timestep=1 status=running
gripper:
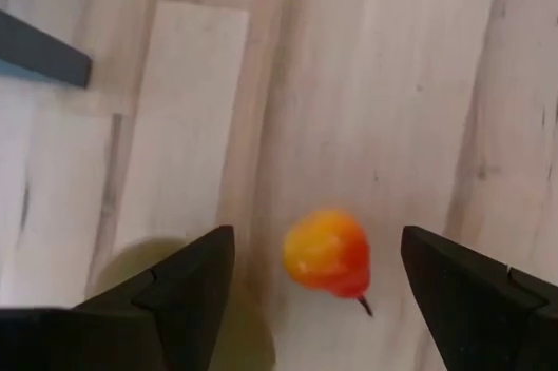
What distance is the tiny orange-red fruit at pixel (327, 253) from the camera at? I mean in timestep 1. About 0.111 meters.
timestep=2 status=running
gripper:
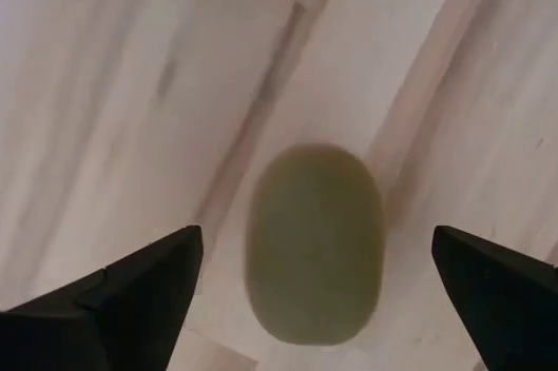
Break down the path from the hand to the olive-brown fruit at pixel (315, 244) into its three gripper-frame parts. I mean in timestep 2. 0.001 meters to the left / 0.002 meters down / 0.003 meters forward.
